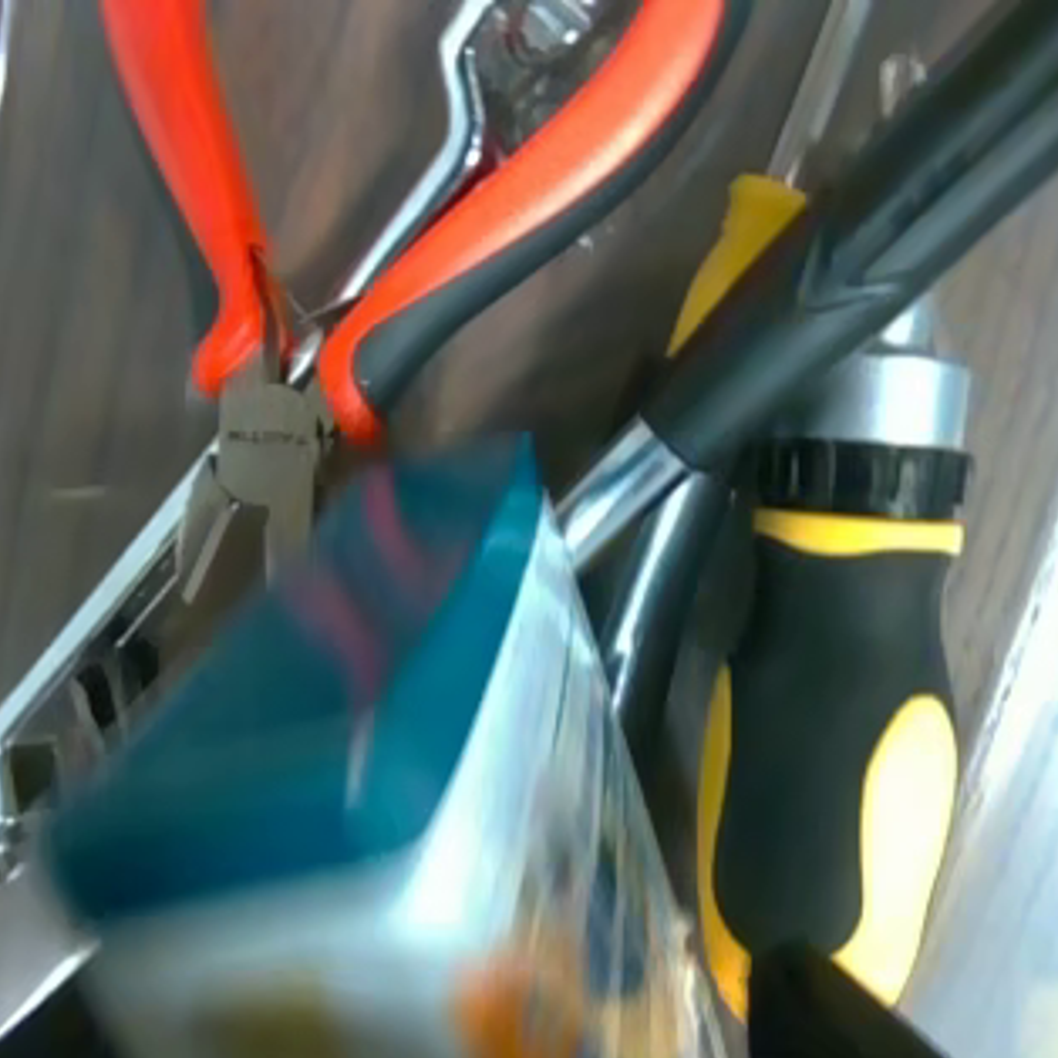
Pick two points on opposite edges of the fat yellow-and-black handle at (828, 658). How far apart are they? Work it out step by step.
Real span ~ 2.2 cm
Opposite edges: (732, 654), (944, 663)
Span in the image = sqrt((944 - 732)**2 + (663 - 654)**2) = 212 px
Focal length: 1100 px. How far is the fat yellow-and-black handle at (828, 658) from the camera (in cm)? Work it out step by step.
Distance from the camera = focal length * real span / span in the image = 1100 * 2.2 / 212 = 11.4 cm
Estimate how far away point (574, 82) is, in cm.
14.4
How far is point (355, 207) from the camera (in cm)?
15.5
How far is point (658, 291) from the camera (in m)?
0.15
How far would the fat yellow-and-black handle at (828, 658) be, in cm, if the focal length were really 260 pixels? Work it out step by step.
Distance from the camera = focal length * real span / span in the image = 260 * 2.2 / 212 = 2.7 cm
